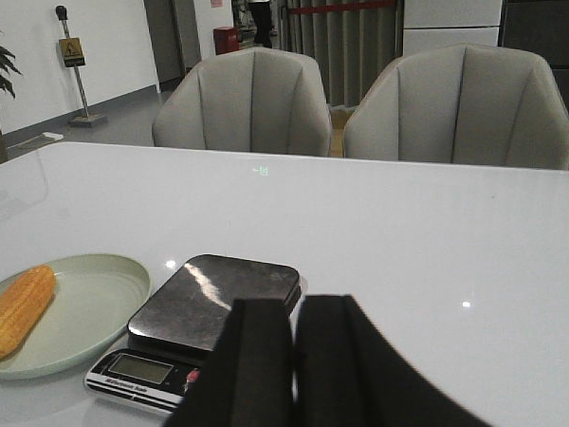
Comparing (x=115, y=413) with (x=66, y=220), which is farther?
(x=66, y=220)

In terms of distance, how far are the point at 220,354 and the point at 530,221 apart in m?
0.666

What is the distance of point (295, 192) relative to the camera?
79.8cm

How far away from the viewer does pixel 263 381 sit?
82 millimetres

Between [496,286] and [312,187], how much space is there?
36.2 centimetres

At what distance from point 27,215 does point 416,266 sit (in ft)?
2.043

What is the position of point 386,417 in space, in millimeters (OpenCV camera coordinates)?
(15, 29, 68)

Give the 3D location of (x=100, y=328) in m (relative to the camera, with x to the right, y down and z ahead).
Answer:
(-0.191, 0.119, 0.490)

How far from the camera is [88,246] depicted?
2.192ft

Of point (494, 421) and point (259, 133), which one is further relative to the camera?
point (259, 133)

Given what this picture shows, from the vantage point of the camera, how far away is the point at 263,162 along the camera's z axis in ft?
3.084

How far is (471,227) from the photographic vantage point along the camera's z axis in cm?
65.2

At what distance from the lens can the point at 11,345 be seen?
450mm

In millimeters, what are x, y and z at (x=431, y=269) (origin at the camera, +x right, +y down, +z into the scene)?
(177, 66, 565)

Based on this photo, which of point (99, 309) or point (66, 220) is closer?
point (99, 309)

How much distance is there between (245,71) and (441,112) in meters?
0.524

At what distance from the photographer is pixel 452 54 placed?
1.101 meters

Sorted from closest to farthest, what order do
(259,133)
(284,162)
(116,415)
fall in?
(116,415)
(284,162)
(259,133)

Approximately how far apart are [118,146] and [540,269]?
913mm

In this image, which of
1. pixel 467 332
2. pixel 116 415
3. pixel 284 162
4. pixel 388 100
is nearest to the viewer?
pixel 116 415

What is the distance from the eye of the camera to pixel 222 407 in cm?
7.4

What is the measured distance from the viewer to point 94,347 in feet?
1.415

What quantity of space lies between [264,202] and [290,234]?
123 mm
